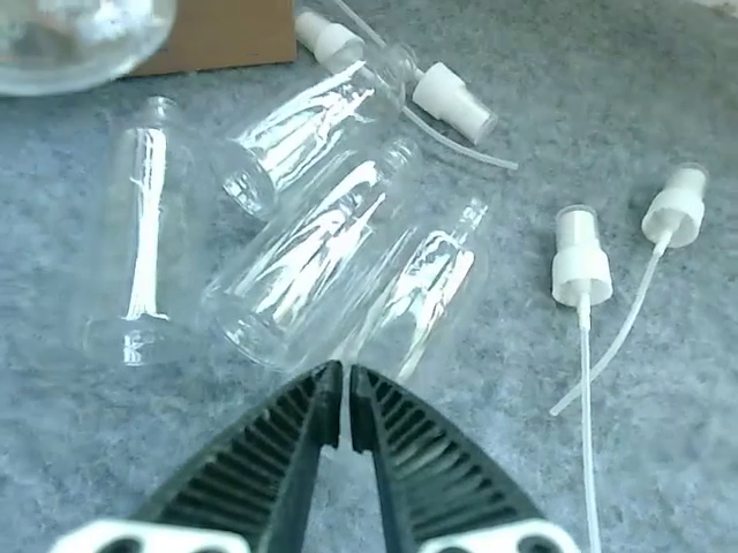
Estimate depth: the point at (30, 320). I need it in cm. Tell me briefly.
The distance between the lens and the point at (30, 320) is 19.7 centimetres.
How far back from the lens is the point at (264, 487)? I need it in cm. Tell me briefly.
Seen from the camera, the point at (264, 487) lies at a depth of 8.7 centimetres.
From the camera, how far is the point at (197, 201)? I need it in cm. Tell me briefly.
The point at (197, 201) lies at roughly 23.1 centimetres from the camera.
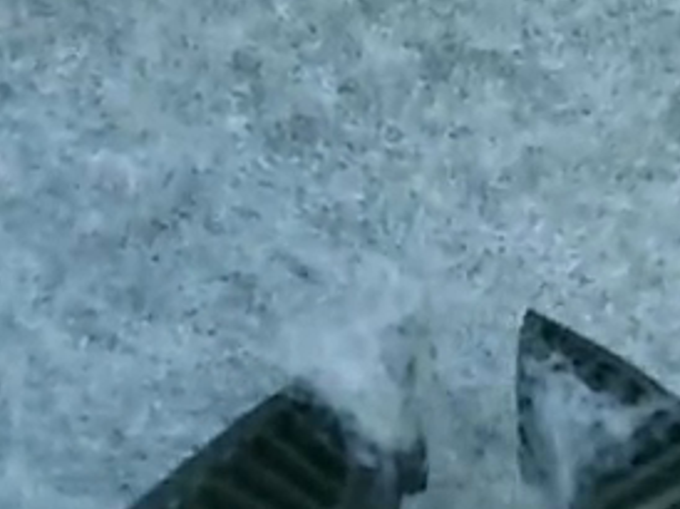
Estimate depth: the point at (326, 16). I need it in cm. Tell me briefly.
The distance between the lens and the point at (326, 16) is 13.4 centimetres.
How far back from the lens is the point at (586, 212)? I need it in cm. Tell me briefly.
Seen from the camera, the point at (586, 212) lies at a depth of 13.0 centimetres.
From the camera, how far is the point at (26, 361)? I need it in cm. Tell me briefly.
The point at (26, 361) lies at roughly 14.0 centimetres from the camera.
